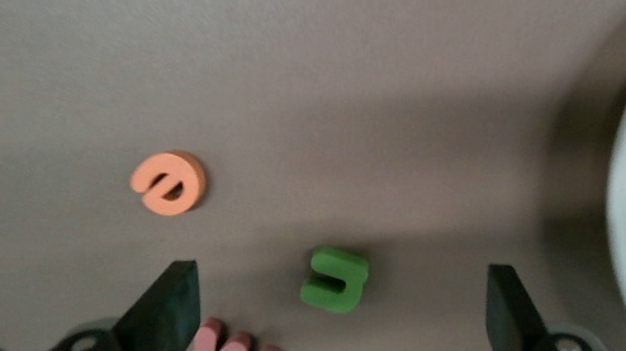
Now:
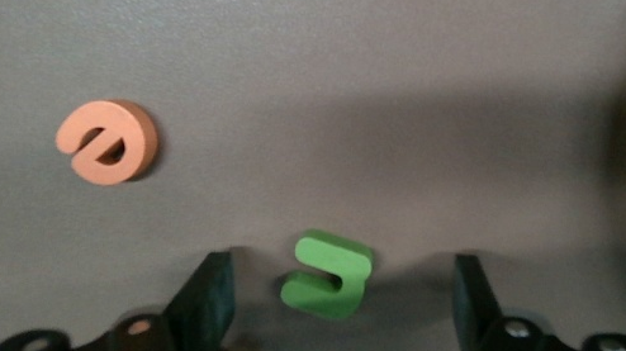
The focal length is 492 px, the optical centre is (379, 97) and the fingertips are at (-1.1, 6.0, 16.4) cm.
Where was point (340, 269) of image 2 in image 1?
[345, 276]
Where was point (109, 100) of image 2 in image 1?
[170, 152]
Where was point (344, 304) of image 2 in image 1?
[347, 301]
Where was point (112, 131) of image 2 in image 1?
[173, 175]
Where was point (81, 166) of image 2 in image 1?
[150, 202]
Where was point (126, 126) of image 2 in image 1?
[183, 171]
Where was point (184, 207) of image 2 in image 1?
[227, 228]
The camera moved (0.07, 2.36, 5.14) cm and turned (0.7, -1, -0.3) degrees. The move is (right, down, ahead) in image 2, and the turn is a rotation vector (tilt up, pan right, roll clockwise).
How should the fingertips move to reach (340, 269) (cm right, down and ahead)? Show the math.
In image 1: (345, 276)
Lens distortion: small, but the parallax is too slight for a reliable depth
Depth ~ 14.9 cm
Right of the camera = (x - centre x) * depth / focal length = (340 - 379) * 14.9 / 492 = -1.2 cm
Down from the camera = (y - centre y) * depth / focal length = (269 - 97) * 14.9 / 492 = 5.2 cm
From the fingertips = (right, down, depth) - fingertips = (-1.2, 5.2, 14.9) - (-1.1, 6.0, 16.4) = (-0.1, -0.8, -1.5) cm
Would closing now pinch that exact spot? yes
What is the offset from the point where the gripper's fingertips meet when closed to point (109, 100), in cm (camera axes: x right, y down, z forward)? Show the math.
In image 1: (170, 152)
Lens distortion: small
Corrected for the turn = (170, 152) rotated by (-0.7, 1, 0.3) degrees = (179, 157)
Disparity in x = 179 - 109 = 70 px
Pixels from centre = 179 - 379 = -200 px
Depth = (focal length * move right - pixels from centre * move ahead) / disparity = (492 * 0.07 - (-200) * 5.14) / 70 = (34.44 - (-1028)) / 70 = 1062.44 / 70 = 15.2 cm
Right of the camera = (x - centre x) * depth / focal length = (109 - 379) * 15.2 / 492 = -8.3 cm
Down from the camera = (y - centre y) * depth / focal length = (100 - 97) * 15.2 / 492 = 0.1 cm
From the fingertips = (right, down, depth) - fingertips = (-8.3, 0.1, 15.2) - (-1.1, 6.0, 16.4) = (-7.2, -5.9, -1.2) cm
Would closing now pinch that exact spot? no
